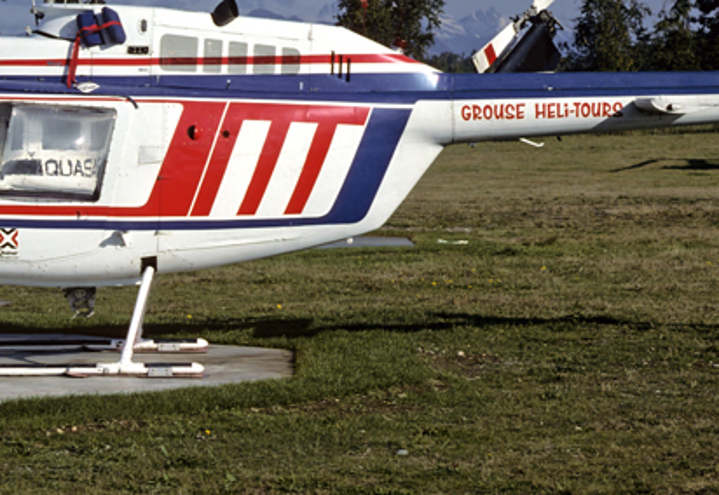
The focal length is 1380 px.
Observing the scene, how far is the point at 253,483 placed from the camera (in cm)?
907

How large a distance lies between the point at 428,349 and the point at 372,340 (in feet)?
2.16

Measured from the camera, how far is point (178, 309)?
17.8 metres

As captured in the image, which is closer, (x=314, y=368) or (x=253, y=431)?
(x=253, y=431)

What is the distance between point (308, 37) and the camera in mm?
13468

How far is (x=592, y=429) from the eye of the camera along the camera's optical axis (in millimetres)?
10703

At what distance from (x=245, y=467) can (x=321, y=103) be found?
191 inches

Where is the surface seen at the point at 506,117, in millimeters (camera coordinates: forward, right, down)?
(13792, 1444, -1289)

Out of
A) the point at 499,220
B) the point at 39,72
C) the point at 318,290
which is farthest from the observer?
the point at 499,220

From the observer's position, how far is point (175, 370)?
12.5 metres

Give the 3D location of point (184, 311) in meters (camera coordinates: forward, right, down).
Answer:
(17.60, -2.24, 0.81)

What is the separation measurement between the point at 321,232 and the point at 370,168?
31.0 inches

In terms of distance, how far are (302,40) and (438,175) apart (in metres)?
34.8

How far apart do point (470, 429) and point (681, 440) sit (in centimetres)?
150

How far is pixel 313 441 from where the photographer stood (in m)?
10.2

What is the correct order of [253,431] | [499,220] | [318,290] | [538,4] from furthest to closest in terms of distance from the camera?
[499,220] > [318,290] > [538,4] > [253,431]

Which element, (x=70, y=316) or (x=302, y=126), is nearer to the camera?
(x=302, y=126)

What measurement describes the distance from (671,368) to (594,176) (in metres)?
30.8

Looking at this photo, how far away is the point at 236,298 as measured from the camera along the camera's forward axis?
61.4 feet

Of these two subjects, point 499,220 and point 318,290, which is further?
point 499,220

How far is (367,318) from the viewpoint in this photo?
16.3 metres

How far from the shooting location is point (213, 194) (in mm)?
12964

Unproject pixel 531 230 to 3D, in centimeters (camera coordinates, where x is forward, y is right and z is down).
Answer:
(2779, 335, -35)
